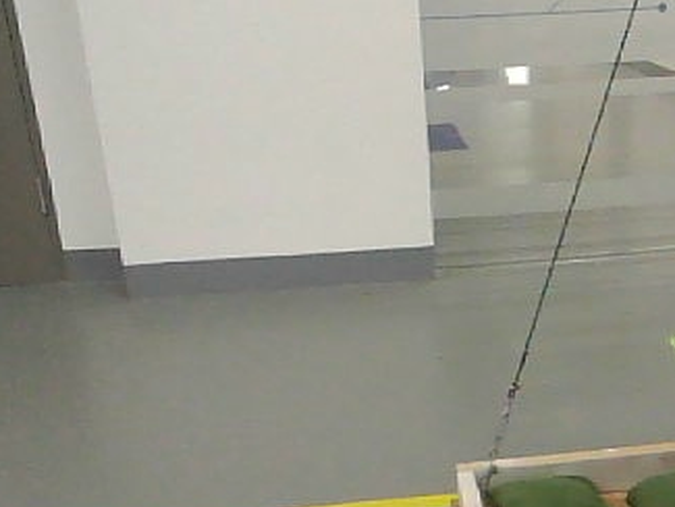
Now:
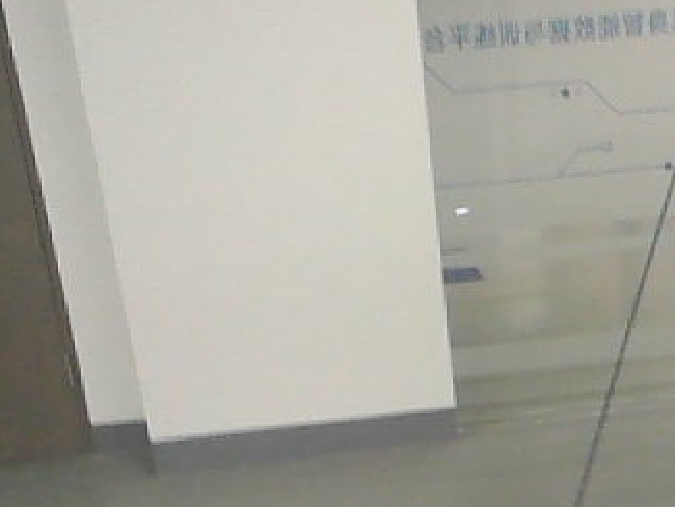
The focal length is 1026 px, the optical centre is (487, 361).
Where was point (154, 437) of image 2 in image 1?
[128, 264]
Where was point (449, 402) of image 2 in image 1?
[428, 241]
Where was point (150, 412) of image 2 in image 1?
[123, 239]
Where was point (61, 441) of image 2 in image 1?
[31, 265]
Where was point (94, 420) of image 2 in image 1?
[65, 246]
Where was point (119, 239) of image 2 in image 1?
[93, 52]
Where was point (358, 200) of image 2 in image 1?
[341, 23]
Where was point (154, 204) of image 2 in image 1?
[130, 16]
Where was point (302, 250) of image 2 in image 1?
[282, 74]
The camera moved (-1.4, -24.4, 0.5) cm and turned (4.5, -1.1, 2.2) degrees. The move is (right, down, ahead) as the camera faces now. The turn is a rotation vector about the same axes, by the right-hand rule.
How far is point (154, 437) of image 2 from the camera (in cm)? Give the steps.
Match in image 1: (128, 264)
Lens distortion: small
Without the rotation = (128, 264) rotated by (-4.5, 1.1, -2.2) degrees = (149, 359)
Shift in y = 359 - 437 = -78 px
Pixels from centre = 359 - 361 = -2 px
Depth = (focal length · move down - pixels from centre · move ahead) / shift = (1026 · (-24.4) - (-2) · 0.5) / (-78) = (-25034.4 - (-1)) / (-78) = -25033.4 / (-78) = 320.9 cm
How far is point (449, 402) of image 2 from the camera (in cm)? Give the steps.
Match in image 1: (428, 241)
Lens distortion: small
Without the rotation = (428, 241) rotated by (-4.5, 1.1, -2.2) degrees = (445, 324)
Shift in y = 324 - 402 = -78 px
Pixels from centre = 324 - 361 = -37 px
Depth = (focal length · move down - pixels from centre · move ahead) / shift = (1026 · (-24.4) - (-37) · 0.5) / (-78) = (-25034.4 - (-18.5)) / (-78) = -25015.9 / (-78) = 320.7 cm
